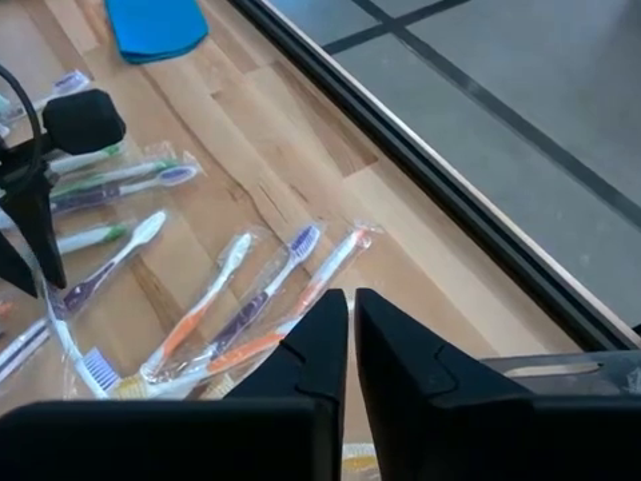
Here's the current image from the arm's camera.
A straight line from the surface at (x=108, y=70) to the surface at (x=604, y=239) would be 147.8 cm long.
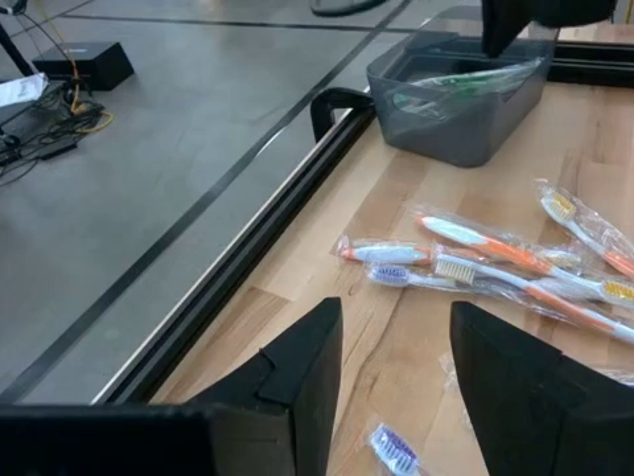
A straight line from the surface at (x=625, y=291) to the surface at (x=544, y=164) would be 16.1 cm long.
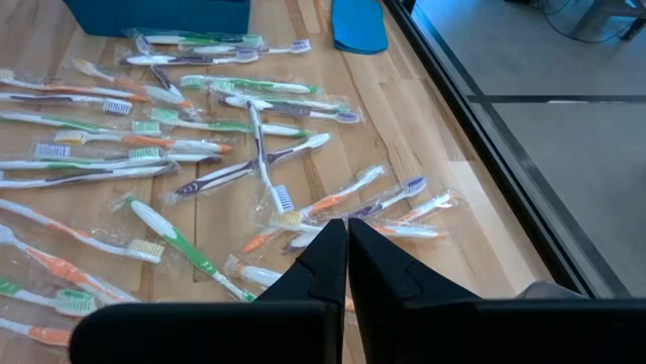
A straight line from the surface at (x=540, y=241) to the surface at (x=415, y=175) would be 15.2 cm long.
